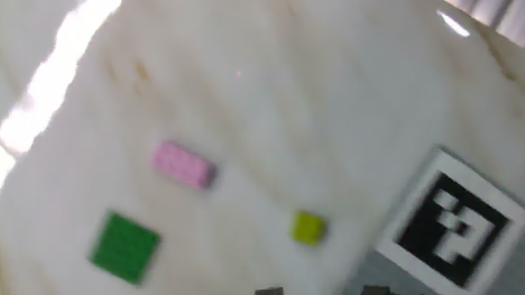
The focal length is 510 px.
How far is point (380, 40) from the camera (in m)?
0.302
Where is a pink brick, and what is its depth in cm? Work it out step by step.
Pixel: (176, 163)
Opposite edges: (155, 151), (211, 179)
Size in the image = √((211 − 155)² + (179 − 151)²) = 63 px
Physical size ≈ 3.5 cm
Depth = focal length × physical size ÷ size in the image = 510 × 3.5 ÷ 63 = 28.3 cm
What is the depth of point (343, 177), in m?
0.304
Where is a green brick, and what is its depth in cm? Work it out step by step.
Pixel: (127, 245)
Opposite edges: (99, 237), (149, 260)
Size in the image = √((149 − 99)² + (260 − 237)²) = 55 px
Physical size ≈ 3.2 cm
Depth = focal length × physical size ÷ size in the image = 510 × 3.2 ÷ 55 = 29.7 cm
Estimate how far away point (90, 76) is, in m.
0.301
